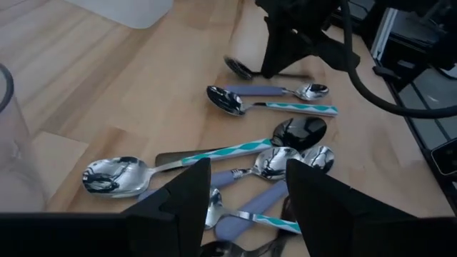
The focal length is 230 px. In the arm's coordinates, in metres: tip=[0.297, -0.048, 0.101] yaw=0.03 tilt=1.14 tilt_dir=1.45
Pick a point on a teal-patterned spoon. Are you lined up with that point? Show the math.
Teal-patterned spoon: pixel (218, 211)
Going straight down, the gripper lands at: (203, 242)
Gap right in the picture ≈ 0.009 m
Gap up in the picture ≈ 0.023 m
Picture right, in the arm's axes = (cos(yaw), sin(yaw)) = (cos(0.03), sin(0.03)) = (1.000, 0.030)
Picture up, in the arm's axes = (-sin(yaw), cos(yaw)) = (-0.030, 1.000)
Move = gap right · picture right + gap up · picture up = 0.009 · (1.000, 0.030) + 0.023 · (-0.030, 1.000) = (0.008, 0.023) m
Target = tip + move = (0.297, -0.048) + (0.008, 0.023) = (0.305, -0.025) m
Length of the move = √(0.008² + 0.023²) = 0.024 m
Lined up (within 0.02 m)? 0.024 ≥ 0.02, so no
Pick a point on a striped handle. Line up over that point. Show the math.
Striped handle: pixel (253, 147)
Going straight down, the gripper lands at: (203, 242)
Gap right in the picture ≈ 0.039 m
Gap up in the picture ≈ 0.090 m
Picture right, in the arm's axes = (cos(yaw), sin(yaw)) = (cos(0.03), sin(0.03)) = (1.000, 0.030)
Picture up, in the arm's axes = (-sin(yaw), cos(yaw)) = (-0.030, 1.000)
Move = gap right · picture right + gap up · picture up = 0.039 · (1.000, 0.030) + 0.090 · (-0.030, 1.000) = (0.036, 0.091) m
Target = tip + move = (0.297, -0.048) + (0.036, 0.091) = (0.333, 0.043) m
Length of the move = √(0.036² + 0.091²) = 0.098 m
Lined up before the move (within 0.02 m)? 0.098 ≥ 0.02, so no
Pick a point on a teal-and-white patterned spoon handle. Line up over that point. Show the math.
Teal-and-white patterned spoon handle: pixel (311, 109)
Going straight down, the gripper lands at: (203, 242)
Gap right in the picture ≈ 0.131 m
Gap up in the picture ≈ 0.180 m
Picture right, in the arm's axes = (cos(yaw), sin(yaw)) = (cos(0.03), sin(0.03)) = (1.000, 0.030)
Picture up, in the arm's axes = (-sin(yaw), cos(yaw)) = (-0.030, 1.000)
Move = gap right · picture right + gap up · picture up = 0.131 · (1.000, 0.030) + 0.180 · (-0.030, 1.000) = (0.126, 0.184) m
Target = tip + move = (0.297, -0.048) + (0.126, 0.184) = (0.423, 0.136) m
Length of the move = √(0.126² + 0.184²) = 0.223 m
Lined up before the move (within 0.02 m)? 0.223 ≥ 0.02, so no
